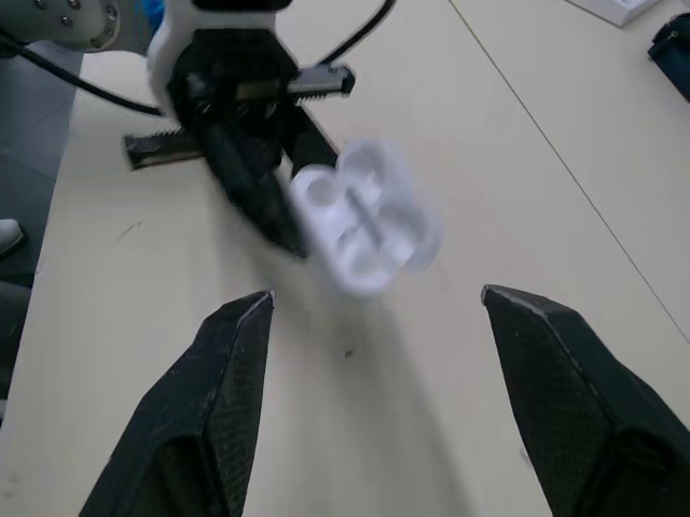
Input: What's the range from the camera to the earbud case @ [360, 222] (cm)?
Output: Around 14.1 cm.
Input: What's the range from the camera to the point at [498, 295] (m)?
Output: Looks like 0.097 m.
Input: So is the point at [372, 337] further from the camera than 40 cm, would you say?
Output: no
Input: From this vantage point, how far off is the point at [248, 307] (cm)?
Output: 8.9 cm.
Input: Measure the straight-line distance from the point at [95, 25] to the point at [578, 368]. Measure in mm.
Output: approx 263 mm
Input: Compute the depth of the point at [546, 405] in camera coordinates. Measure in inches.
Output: Approximately 2.9 in.
